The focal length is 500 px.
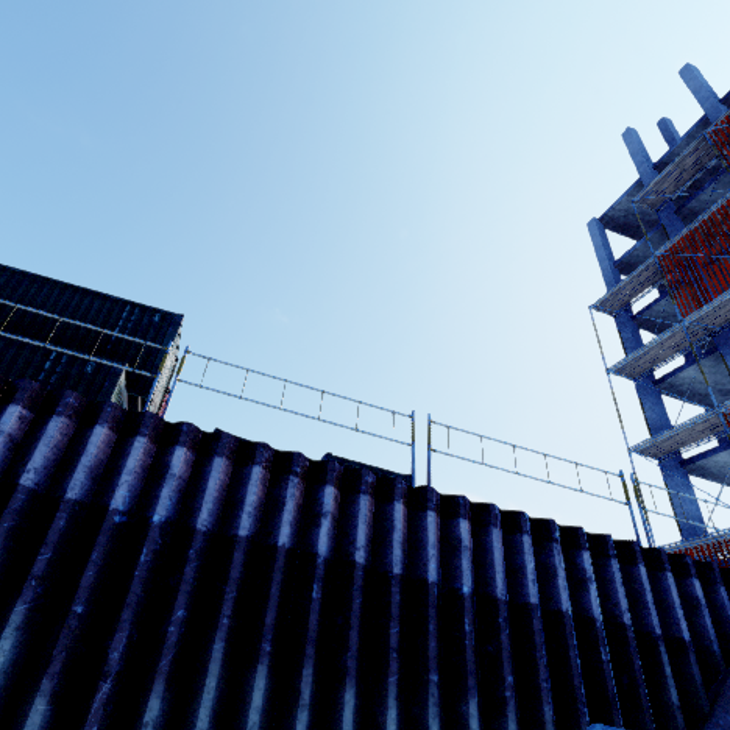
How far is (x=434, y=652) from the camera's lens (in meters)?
6.25

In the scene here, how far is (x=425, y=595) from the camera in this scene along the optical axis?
21.6 feet

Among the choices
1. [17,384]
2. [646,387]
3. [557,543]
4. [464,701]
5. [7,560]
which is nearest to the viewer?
[7,560]

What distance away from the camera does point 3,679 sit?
4.51 metres

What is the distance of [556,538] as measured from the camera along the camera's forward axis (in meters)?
7.81

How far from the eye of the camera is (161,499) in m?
5.77

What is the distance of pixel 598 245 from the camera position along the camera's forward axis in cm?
3081

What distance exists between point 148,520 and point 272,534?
4.83ft

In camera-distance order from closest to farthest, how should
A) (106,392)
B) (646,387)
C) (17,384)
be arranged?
1. (17,384)
2. (106,392)
3. (646,387)

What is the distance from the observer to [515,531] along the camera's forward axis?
766 centimetres

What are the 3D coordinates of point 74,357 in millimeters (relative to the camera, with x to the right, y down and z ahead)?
(-6107, -153, 9836)

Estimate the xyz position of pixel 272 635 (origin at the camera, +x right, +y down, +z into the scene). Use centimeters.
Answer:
(-106, 294, 560)

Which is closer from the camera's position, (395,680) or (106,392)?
(395,680)

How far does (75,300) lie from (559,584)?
1191cm

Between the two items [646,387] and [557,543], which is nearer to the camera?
[557,543]

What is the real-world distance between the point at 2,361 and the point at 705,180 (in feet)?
113

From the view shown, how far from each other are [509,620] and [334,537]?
254 cm

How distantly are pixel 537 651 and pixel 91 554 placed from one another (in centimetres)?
552

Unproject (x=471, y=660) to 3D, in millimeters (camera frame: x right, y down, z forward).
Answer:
(1214, 3499, 6391)

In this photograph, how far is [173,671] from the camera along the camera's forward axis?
511cm

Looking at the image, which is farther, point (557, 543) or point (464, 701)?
point (557, 543)

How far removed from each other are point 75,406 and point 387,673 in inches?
190

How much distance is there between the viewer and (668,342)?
898 inches
